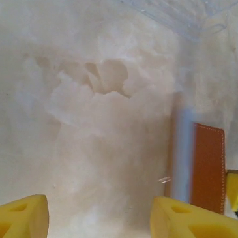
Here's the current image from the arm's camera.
Q: The wallet at (208,165) closer than 30 cm to the fingertips?
A: yes
